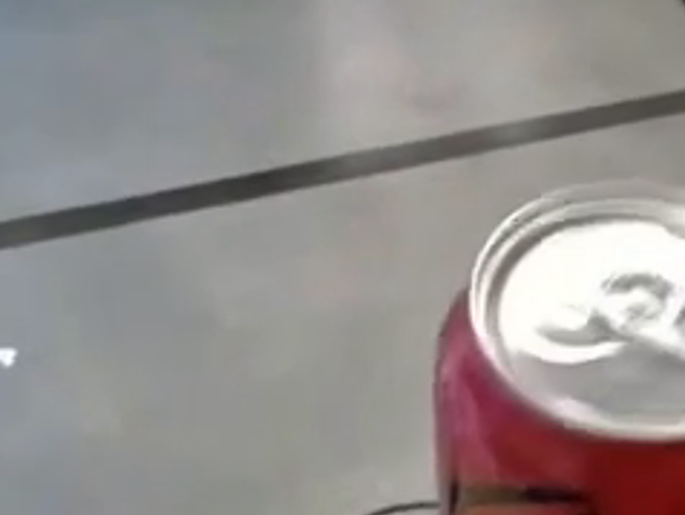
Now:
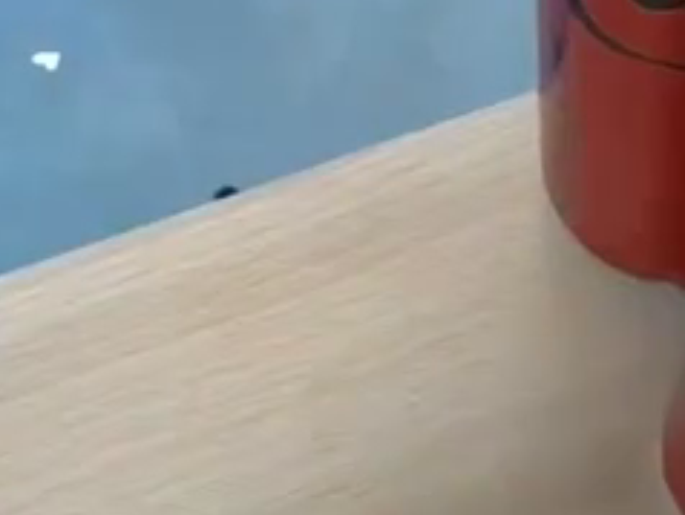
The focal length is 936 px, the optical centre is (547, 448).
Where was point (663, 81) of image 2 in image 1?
out of view
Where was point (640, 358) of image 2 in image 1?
out of view
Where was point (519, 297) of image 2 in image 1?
out of view
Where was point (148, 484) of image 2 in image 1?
out of view
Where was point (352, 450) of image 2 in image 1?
out of view
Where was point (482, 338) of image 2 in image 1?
out of view
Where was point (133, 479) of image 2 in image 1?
out of view
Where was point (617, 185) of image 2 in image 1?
out of view
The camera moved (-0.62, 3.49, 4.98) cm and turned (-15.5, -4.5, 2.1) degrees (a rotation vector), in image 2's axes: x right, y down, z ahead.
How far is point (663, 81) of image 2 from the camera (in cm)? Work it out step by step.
Match in image 1: out of view, so can't triangulate
Estimated depth ≈ 13.0 cm
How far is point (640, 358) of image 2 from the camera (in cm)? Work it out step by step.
Match in image 1: out of view, so can't triangulate
Estimated depth ≈ 18.9 cm
